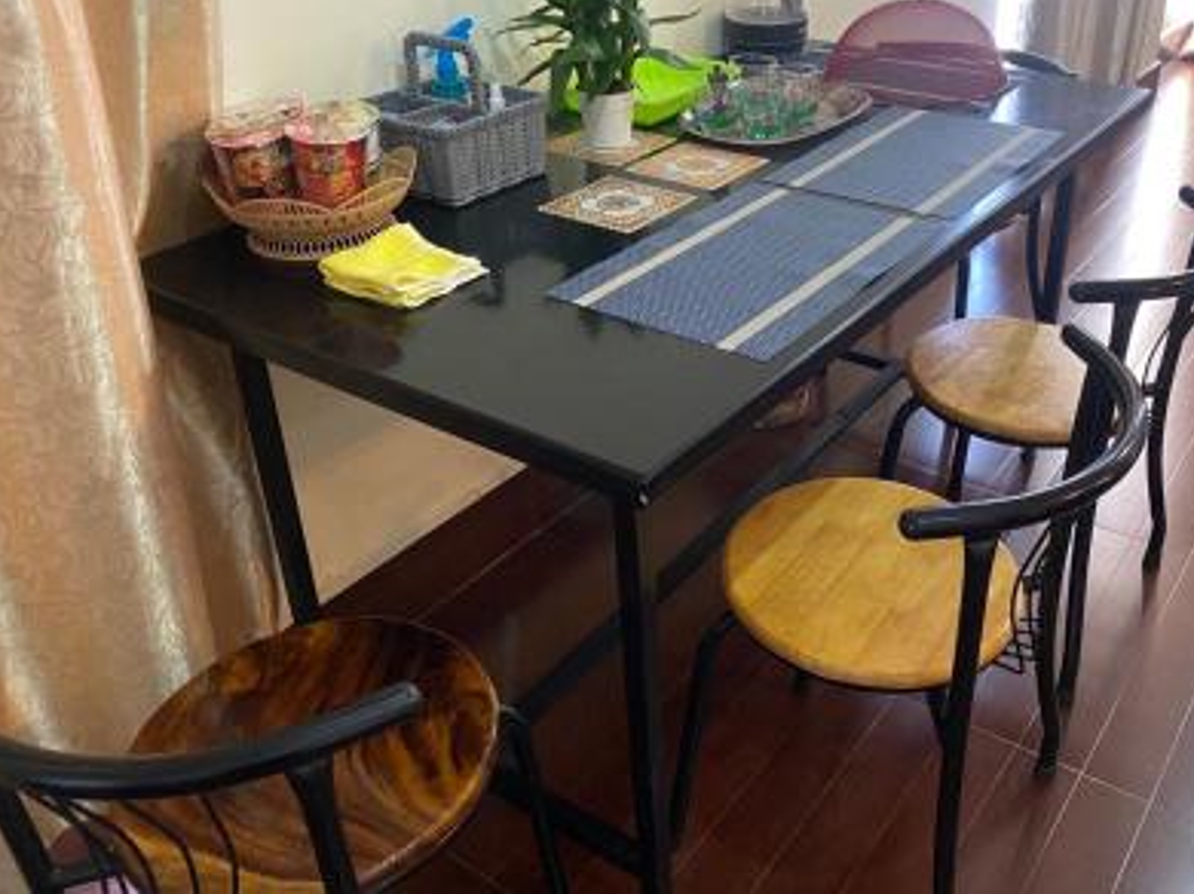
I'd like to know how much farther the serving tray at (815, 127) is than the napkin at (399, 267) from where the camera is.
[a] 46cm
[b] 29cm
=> a
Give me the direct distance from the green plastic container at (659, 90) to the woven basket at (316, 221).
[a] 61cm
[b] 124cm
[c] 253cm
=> a
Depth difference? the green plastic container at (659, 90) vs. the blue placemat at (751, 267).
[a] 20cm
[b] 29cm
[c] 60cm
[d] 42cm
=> d
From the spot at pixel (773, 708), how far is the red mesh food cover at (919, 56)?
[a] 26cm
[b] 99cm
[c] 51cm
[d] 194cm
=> b
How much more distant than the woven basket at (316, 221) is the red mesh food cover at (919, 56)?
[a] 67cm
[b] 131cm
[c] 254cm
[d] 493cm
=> a
